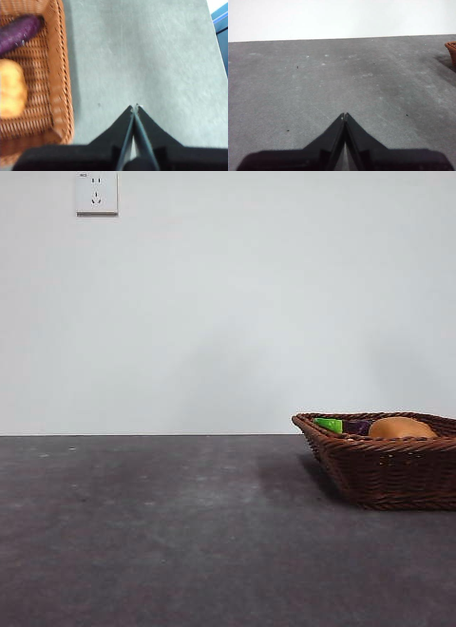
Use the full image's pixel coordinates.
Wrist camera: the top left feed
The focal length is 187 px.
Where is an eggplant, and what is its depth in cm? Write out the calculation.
Location: (18, 32)
Opposite edges: (12, 21), (24, 41)
Size in pixels = √((24 − 12)² + (41 − 21)²) = 23 px
Real size ≈ 4.0 cm
Distance from the camera = focal length × real size ÷ size in pixels = 187 × 4.0 ÷ 23 = 32.5 cm
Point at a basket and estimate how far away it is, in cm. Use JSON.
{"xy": [58, 99], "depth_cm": 34.0}
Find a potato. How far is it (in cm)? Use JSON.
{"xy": [11, 92], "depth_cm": 29.1}
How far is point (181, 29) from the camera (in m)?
0.539
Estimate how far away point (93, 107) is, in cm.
40.0
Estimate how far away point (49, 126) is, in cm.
35.4
